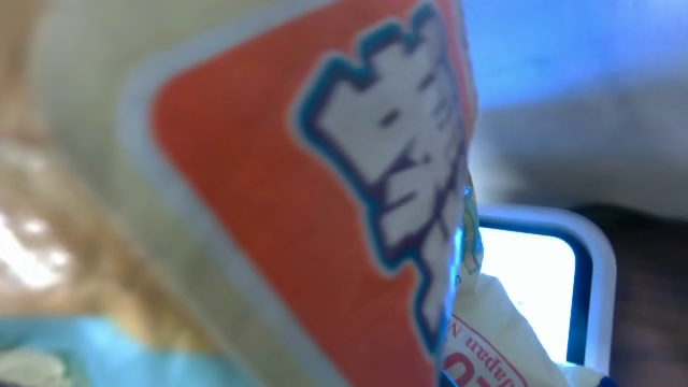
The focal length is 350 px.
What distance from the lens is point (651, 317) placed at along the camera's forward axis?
0.185 metres

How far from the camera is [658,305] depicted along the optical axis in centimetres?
18.6

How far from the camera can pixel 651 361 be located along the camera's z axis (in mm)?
177

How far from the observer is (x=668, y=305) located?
0.184 m

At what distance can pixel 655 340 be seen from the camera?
0.591 ft
